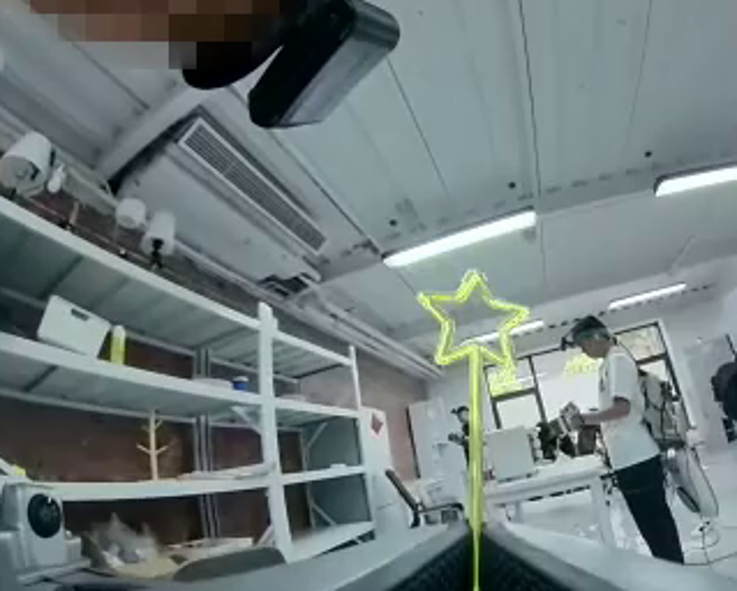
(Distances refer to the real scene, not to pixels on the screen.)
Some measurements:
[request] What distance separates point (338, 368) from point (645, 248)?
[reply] 3.79 m
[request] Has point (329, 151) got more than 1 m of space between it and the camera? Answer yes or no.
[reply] yes
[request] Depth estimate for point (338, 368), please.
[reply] 3.08 m
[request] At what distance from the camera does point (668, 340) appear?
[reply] 4.27 m
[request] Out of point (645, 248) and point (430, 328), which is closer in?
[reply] point (645, 248)
